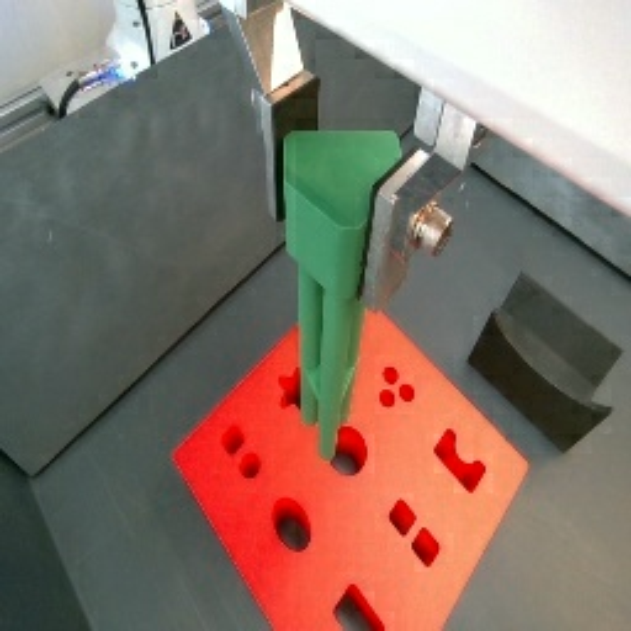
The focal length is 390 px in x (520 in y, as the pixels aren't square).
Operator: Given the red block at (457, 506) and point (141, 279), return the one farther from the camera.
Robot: point (141, 279)
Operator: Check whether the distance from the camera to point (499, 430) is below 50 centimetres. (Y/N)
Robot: Y
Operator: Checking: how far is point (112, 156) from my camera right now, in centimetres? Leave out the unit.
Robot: 37.9
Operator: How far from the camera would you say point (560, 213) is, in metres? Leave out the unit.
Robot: 0.530
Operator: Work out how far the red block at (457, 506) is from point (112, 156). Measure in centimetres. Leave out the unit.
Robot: 40.5
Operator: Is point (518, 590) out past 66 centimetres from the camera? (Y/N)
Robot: N
